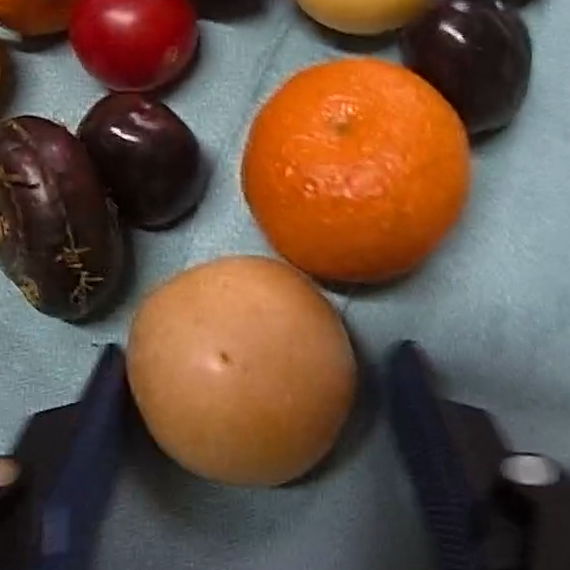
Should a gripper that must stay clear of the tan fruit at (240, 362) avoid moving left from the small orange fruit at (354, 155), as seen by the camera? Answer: yes
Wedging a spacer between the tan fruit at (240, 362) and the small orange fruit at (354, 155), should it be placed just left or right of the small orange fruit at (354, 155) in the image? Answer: left
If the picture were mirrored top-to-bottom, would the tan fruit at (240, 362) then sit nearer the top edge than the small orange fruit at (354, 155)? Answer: yes
